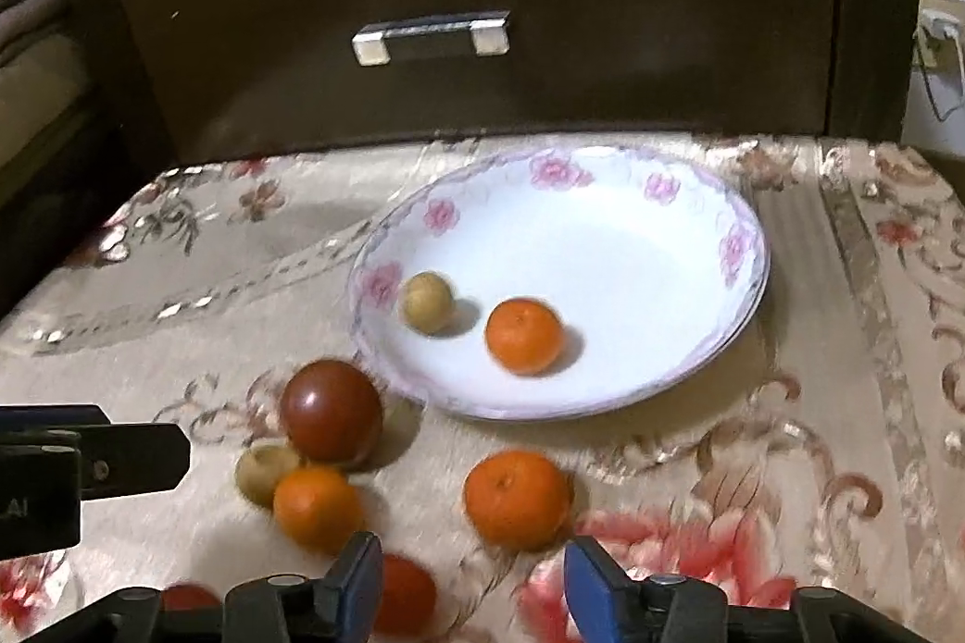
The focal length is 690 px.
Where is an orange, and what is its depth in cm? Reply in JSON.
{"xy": [516, 493], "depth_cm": 21.5}
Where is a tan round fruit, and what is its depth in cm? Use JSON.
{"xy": [264, 464], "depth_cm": 25.0}
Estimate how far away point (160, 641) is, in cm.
7.8
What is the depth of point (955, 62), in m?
0.554
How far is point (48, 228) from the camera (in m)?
0.417
